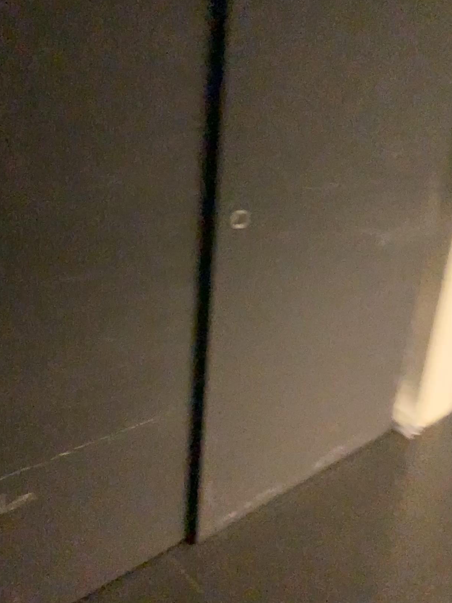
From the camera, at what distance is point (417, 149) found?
206cm

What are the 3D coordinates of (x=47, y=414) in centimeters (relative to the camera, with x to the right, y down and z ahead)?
(-42, 27, 141)

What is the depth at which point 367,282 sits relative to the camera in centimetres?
212

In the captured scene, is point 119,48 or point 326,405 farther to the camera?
point 326,405

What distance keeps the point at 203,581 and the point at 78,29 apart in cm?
151

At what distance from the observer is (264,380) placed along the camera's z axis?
189cm

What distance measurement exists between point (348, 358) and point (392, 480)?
486 millimetres

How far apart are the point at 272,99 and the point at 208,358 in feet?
2.36

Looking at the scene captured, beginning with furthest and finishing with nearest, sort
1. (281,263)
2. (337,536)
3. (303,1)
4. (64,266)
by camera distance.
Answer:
1. (337,536)
2. (281,263)
3. (303,1)
4. (64,266)

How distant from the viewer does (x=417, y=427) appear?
8.45 feet

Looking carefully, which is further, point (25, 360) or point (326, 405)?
point (326, 405)

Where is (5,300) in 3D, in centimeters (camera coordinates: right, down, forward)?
(-46, 0, 123)

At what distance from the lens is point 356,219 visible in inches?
76.4

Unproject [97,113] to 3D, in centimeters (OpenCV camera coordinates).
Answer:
(-26, -38, 120)

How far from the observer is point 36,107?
1.12 meters

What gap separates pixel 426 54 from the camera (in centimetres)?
189

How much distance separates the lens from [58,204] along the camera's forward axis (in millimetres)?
1223

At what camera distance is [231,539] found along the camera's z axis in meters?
1.93

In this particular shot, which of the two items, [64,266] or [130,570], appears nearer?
[64,266]

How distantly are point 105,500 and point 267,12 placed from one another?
52.3 inches

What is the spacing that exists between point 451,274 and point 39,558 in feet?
6.00

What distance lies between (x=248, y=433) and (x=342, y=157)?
919 millimetres

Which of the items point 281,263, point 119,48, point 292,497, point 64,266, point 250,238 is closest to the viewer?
point 119,48
